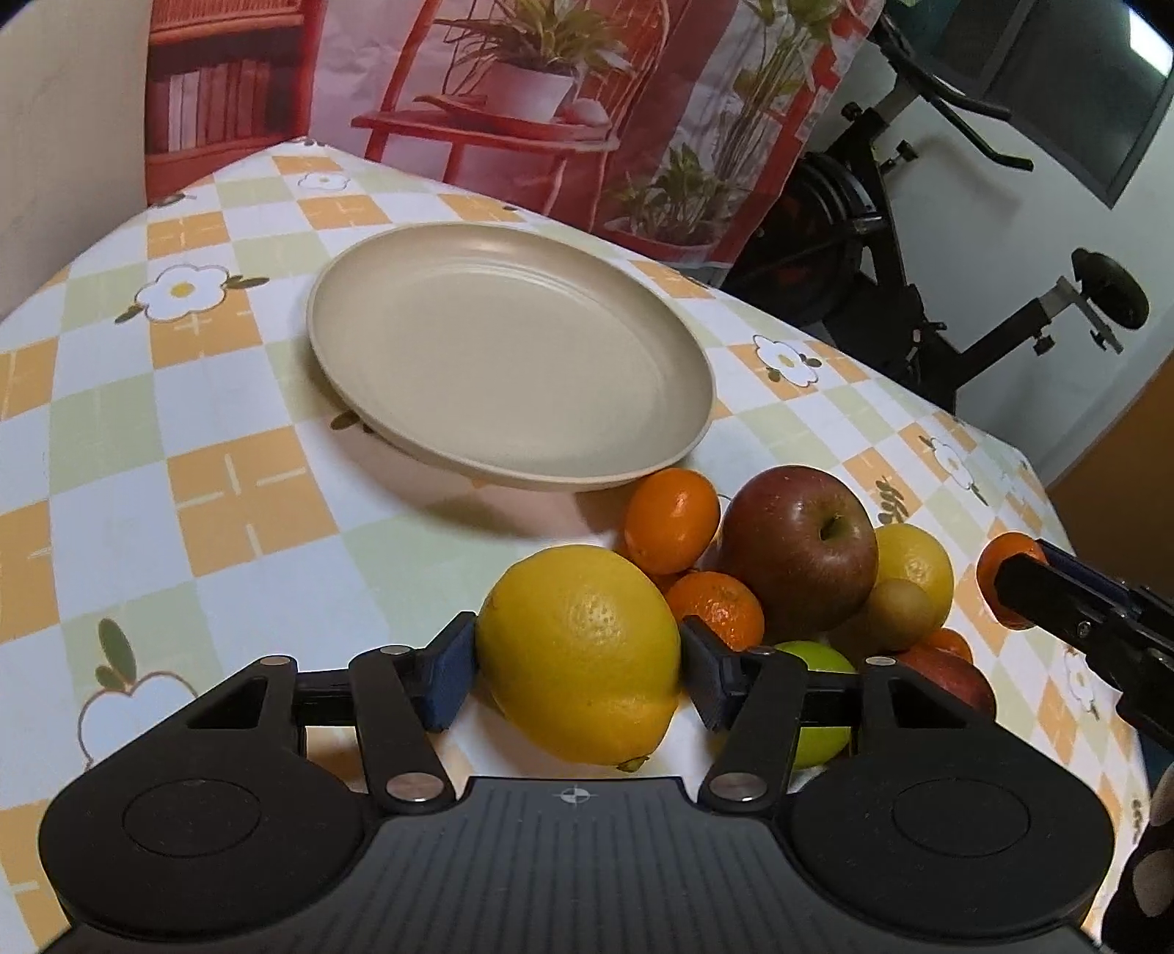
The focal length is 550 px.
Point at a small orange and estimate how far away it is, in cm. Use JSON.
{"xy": [672, 522], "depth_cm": 19.4}
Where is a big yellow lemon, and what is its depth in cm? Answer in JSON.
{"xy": [584, 654], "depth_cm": 12.2}
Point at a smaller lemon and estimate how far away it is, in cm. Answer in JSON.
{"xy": [918, 566], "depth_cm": 19.8}
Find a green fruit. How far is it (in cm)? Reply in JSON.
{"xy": [825, 745], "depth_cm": 14.9}
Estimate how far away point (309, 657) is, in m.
0.15
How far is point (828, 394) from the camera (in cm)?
37.4
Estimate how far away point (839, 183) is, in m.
1.04
